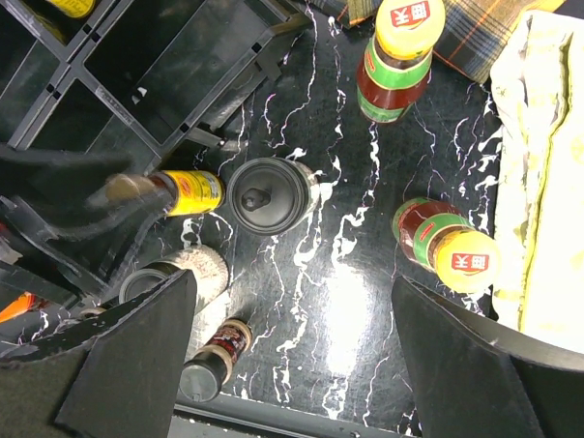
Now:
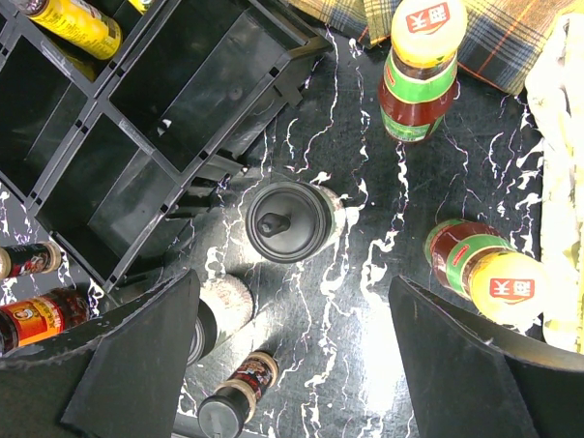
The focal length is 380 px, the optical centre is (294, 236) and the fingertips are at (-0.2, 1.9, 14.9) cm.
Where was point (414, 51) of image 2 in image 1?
[396, 44]
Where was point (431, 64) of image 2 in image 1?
[411, 57]
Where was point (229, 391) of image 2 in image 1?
[208, 355]
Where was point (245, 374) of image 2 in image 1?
[221, 340]
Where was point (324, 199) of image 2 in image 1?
[302, 176]
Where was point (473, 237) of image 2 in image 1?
[438, 215]
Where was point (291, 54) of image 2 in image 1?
[274, 31]
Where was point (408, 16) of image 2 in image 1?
[392, 10]
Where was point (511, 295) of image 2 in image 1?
[469, 268]
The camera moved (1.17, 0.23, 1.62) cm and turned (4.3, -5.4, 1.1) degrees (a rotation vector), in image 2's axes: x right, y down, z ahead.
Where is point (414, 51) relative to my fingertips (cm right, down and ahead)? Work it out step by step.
In image 1: (396, 44)
Lens distortion: small
Corrected for the turn = (396, 44) rotated by (-4.3, 5.4, -1.1) degrees = (428, 71)
Shift in y = 71 - 51 = 20 px
Pixels from centre = 71 - 236 = -165 px
Depth = (focal length * move down - pixels from centre * move ahead) / shift = (380 * 0.23 - (-165) * 1.62) / 20 = (87.4 - (-267.3)) / 20 = 354.7 / 20 = 17.7 cm
Right of the camera = (x - centre x) * depth / focal length = (414 - 294) * 17.7 / 380 = 5.6 cm
Down from the camera = (y - centre y) * depth / focal length = (51 - 236) * 17.7 / 380 = -8.6 cm
Offset = (right, down, depth) - fingertips = (5.6, -8.6, 17.7) - (-0.2, 1.9, 14.9) = (5.8, -10.5, 2.8) cm
Is that point where the fingertips would close? no
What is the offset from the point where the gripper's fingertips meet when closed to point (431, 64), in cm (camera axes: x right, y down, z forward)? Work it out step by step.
In image 1: (411, 57)
Lens distortion: small
Corrected for the turn = (411, 57) rotated by (-4.3, 5.4, -1.1) degrees = (444, 83)
Shift in y = 83 - 64 = 19 px
Pixels from centre = 83 - 236 = -153 px
Depth = (focal length * move down - pixels from centre * move ahead) / shift = (380 * 0.23 - (-153) * 1.62) / 19 = (87.4 - (-247.86)) / 19 = 335.26 / 19 = 17.6 cm
Right of the camera = (x - centre x) * depth / focal length = (431 - 294) * 17.6 / 380 = 6.3 cm
Down from the camera = (y - centre y) * depth / focal length = (64 - 236) * 17.6 / 380 = -8.0 cm
Offset = (right, down, depth) - fingertips = (6.3, -8.0, 17.6) - (-0.2, 1.9, 14.9) = (6.5, -9.9, 2.7) cm
Is that point where the fingertips would close? no
